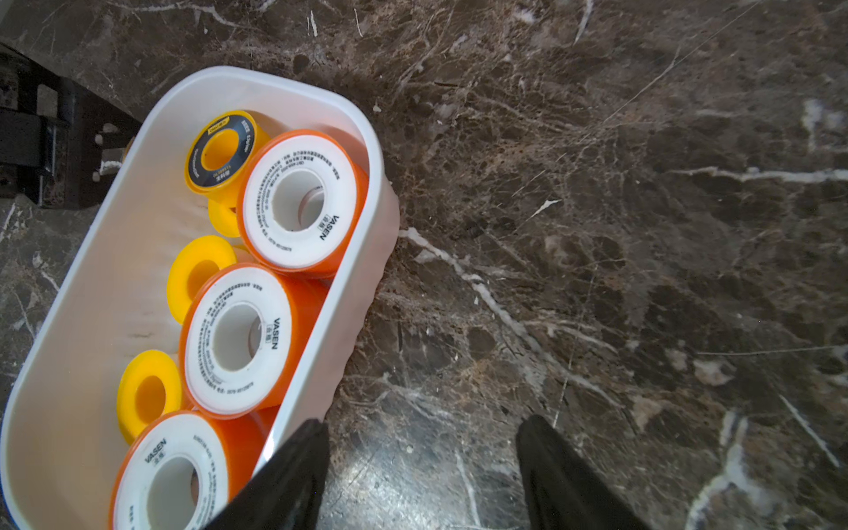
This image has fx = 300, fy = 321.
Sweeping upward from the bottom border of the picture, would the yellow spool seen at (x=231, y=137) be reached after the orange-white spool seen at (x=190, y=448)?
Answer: yes
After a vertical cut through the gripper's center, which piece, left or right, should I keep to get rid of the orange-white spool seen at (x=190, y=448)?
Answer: right
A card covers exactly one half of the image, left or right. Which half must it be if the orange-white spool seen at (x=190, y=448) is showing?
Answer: right
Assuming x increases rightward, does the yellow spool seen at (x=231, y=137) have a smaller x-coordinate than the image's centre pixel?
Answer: yes
